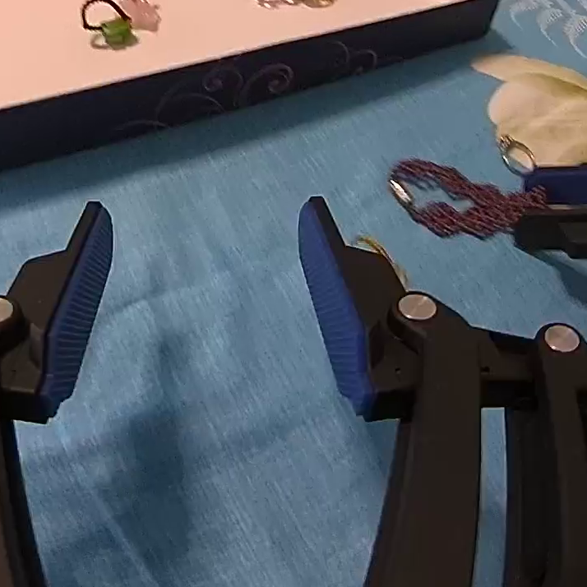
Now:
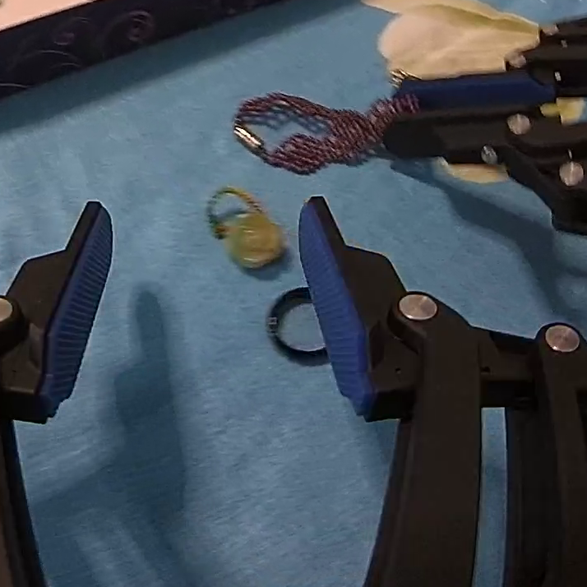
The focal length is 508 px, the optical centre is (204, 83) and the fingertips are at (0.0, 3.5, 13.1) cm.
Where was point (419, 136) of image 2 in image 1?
[547, 229]
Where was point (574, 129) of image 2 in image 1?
out of view
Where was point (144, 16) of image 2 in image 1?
[285, 69]
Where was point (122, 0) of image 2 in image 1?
[267, 53]
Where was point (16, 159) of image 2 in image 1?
[161, 195]
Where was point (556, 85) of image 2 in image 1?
out of view
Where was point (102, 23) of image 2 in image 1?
[248, 74]
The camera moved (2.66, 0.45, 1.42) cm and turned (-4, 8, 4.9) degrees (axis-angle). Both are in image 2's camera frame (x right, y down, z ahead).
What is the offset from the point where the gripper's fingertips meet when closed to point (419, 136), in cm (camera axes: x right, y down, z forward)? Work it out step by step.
In image 1: (547, 229)
Lens distortion: too large to triangulate
Depth by eye ≈ 16.0 cm
Right of the camera ≈ 7.3 cm
Down from the camera ≈ 1.8 cm
Offset = (right, down, depth) − fingertips = (7.3, 1.8, 16.0) − (0.0, 3.5, 13.1) = (7.3, -1.7, 2.9) cm
Between the fingers? no
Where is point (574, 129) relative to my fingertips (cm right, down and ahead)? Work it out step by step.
In image 1: out of view, so can't triangulate
Depth by eye ≈ 11.7 cm
Right of the camera ≈ 10.6 cm
Down from the camera ≈ 1.3 cm
Offset = (right, down, depth) − fingertips = (10.6, 1.3, 11.7) − (0.0, 3.5, 13.1) = (10.6, -2.2, -1.4) cm
Between the fingers? no
